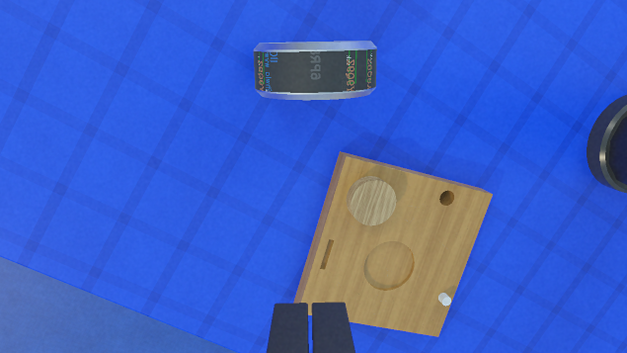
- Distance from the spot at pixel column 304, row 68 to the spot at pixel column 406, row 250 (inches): 7.8
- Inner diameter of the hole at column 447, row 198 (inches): 0.5
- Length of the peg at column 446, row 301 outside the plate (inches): 0.3
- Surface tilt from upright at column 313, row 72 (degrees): 75
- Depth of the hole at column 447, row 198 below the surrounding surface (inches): 0.6
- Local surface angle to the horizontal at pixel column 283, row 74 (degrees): 40
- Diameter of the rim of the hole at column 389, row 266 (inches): 1.8
